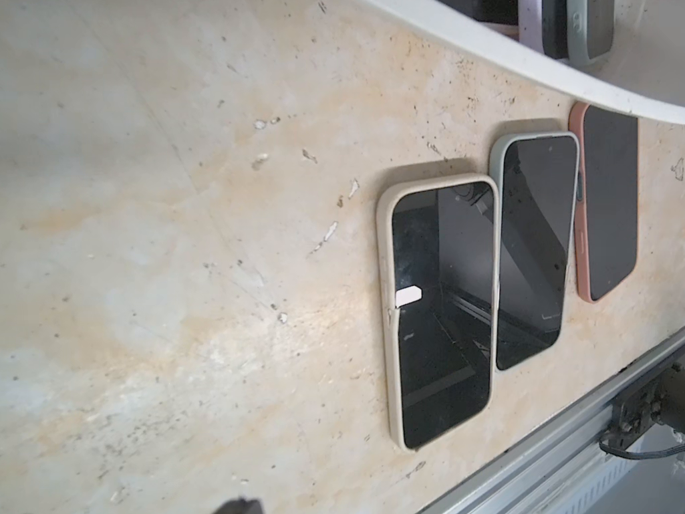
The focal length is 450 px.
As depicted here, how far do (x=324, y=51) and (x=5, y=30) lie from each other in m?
0.096

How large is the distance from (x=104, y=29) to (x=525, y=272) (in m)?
0.234

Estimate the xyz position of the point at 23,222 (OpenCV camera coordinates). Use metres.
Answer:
(-0.095, -0.010, 0.171)

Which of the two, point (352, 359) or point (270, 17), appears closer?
point (270, 17)

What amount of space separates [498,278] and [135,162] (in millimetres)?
189

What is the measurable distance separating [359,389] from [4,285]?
5.79 inches

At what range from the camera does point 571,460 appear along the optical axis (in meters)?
0.372

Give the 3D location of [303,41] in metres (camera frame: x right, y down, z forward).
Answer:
(-0.013, -0.081, 0.190)

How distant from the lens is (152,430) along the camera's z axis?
20.4cm

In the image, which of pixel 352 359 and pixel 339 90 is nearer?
pixel 339 90

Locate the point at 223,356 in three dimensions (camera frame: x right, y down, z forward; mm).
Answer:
(-46, 40, 209)

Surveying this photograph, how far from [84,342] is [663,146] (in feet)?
1.343

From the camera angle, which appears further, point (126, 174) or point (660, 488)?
point (660, 488)

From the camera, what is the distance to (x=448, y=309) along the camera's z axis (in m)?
0.249

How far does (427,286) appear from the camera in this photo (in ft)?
0.782

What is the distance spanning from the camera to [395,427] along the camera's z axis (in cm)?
25.6

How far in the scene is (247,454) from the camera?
22.6cm

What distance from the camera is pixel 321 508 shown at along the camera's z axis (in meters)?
0.255

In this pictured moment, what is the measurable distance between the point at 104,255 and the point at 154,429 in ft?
0.227

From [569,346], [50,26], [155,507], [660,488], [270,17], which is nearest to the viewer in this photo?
[50,26]

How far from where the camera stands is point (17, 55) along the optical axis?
160 millimetres

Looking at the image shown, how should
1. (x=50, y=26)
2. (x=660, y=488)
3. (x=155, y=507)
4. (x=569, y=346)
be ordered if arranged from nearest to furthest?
(x=50, y=26)
(x=155, y=507)
(x=569, y=346)
(x=660, y=488)

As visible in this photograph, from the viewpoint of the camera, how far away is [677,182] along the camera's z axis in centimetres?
35.8
